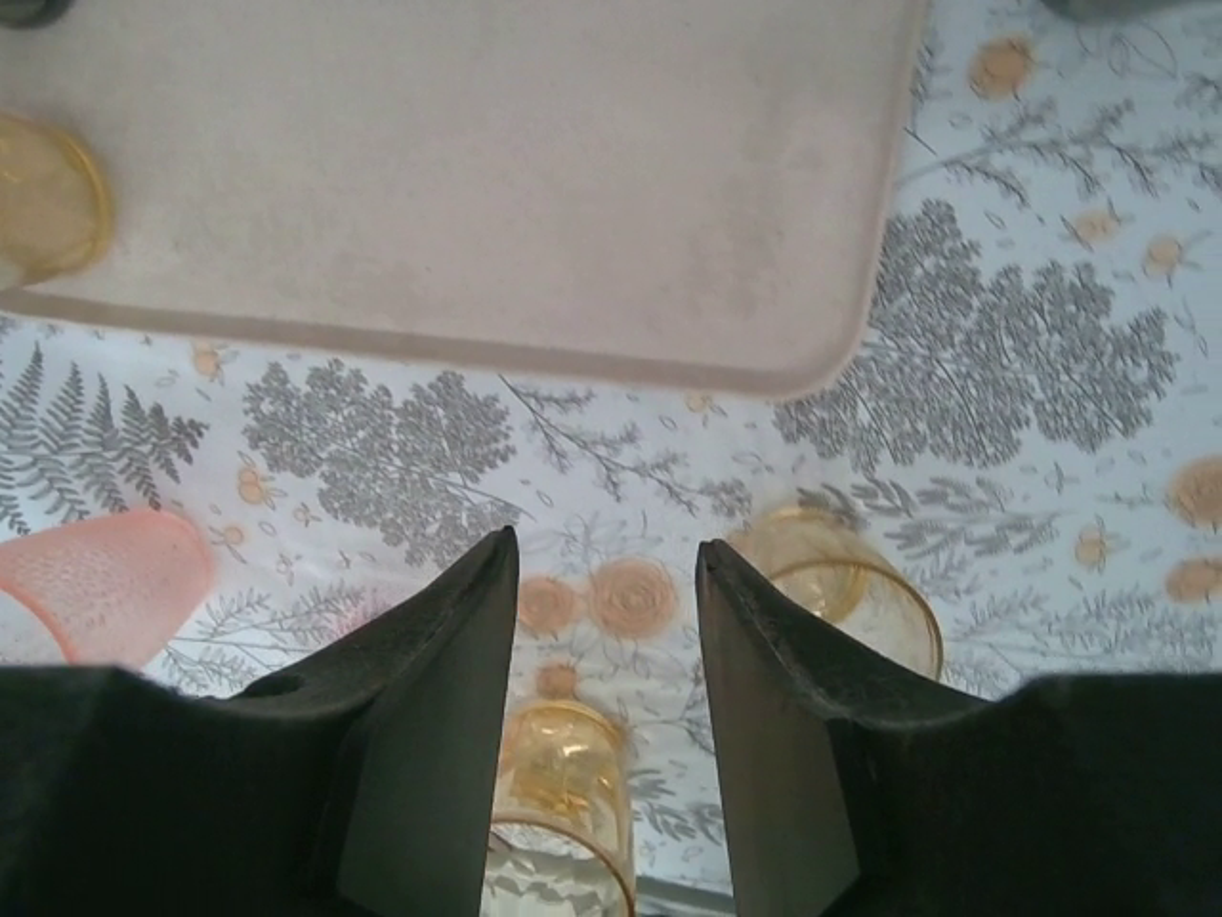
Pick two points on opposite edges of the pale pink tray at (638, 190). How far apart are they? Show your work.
Actual size ≈ 30.7 cm
Opposite edges: (117, 197), (888, 197)
Size in pixels = 888 - 117 = 771 px
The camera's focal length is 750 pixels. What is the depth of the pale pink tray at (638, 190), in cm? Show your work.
Depth = focal length × actual size / size in pixels = 750 × 30.7 / 771 = 29.9 cm
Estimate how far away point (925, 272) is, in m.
0.287
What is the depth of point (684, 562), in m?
0.328
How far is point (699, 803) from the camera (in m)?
0.359
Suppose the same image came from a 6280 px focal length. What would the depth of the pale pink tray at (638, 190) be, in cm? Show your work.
Depth = focal length × actual size / size in pixels = 6280 × 30.7 / 771 = 250.1 cm
